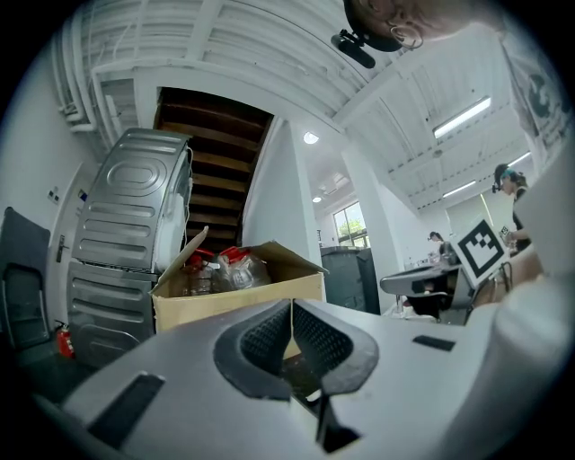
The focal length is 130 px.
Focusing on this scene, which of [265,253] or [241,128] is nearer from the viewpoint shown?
[265,253]

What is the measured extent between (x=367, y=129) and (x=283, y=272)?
227.0 cm

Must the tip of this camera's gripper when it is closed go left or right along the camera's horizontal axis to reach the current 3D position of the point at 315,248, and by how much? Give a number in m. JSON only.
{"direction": "right", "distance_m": 0.163}

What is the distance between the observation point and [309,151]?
3.443 metres

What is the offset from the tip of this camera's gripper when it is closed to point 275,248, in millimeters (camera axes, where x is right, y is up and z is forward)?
(-50, -5, 316)

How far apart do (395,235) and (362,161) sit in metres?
0.928

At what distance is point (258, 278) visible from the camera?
0.632 metres

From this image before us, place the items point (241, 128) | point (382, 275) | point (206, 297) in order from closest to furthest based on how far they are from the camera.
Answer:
point (206, 297)
point (382, 275)
point (241, 128)

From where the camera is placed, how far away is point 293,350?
0.363m

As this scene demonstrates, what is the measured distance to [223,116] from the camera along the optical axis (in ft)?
3.629

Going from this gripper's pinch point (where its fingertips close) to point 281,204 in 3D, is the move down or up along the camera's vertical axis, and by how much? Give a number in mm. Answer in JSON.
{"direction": "up", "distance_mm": 279}

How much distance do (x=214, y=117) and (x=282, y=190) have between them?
1.137 m

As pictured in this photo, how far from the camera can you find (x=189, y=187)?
0.954 meters

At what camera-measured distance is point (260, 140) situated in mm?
1439

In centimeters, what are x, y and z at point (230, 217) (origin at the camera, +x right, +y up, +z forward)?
(-90.3, 18.9, 200.3)

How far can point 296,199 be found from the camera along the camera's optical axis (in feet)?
3.180

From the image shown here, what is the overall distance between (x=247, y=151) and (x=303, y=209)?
1.162 metres

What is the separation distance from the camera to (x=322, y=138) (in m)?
1.476

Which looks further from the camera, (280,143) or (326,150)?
(326,150)

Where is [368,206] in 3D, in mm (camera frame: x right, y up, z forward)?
(860, 256, 1316)

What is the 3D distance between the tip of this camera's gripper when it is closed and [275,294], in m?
0.298

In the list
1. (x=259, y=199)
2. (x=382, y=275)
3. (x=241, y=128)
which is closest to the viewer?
(x=382, y=275)

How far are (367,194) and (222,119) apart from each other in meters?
1.784

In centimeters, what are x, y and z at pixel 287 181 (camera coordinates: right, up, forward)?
(-1.3, 41.4, 112.3)

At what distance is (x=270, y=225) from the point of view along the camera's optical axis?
4.334 feet

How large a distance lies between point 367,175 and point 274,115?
1.229m

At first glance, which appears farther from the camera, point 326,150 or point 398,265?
point 326,150
